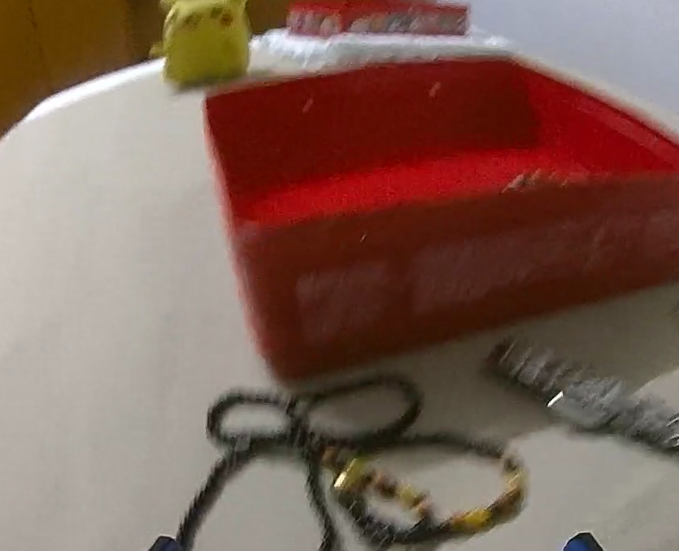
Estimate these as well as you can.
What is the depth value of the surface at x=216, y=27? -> About 61.5 cm.
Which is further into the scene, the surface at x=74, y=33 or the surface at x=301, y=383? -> The surface at x=74, y=33.
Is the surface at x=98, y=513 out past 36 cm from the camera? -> No.
